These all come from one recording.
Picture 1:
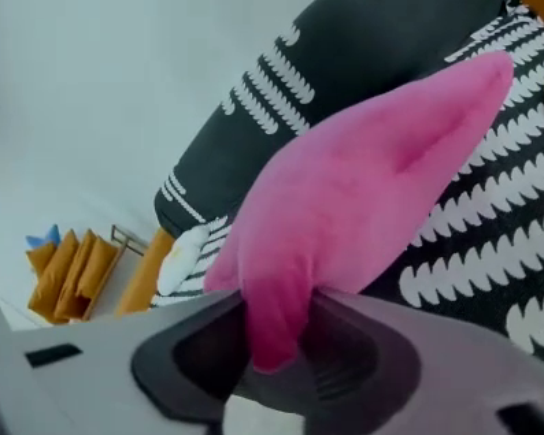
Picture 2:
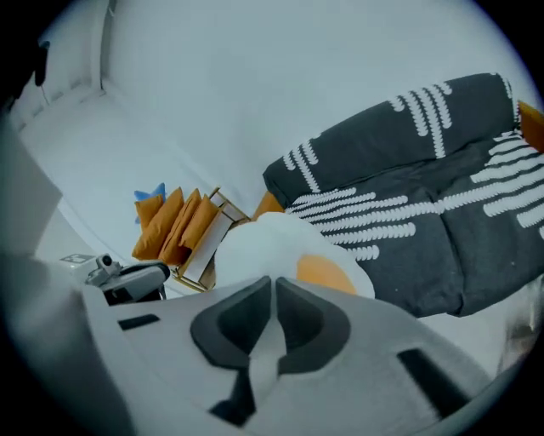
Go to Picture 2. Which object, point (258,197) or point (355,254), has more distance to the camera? point (258,197)
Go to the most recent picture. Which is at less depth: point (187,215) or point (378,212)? point (378,212)
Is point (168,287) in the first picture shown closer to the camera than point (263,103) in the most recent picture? no
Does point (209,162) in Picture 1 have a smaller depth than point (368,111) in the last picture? no
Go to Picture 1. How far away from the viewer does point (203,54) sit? about 47.0cm
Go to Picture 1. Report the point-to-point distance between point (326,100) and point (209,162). about 45.8cm
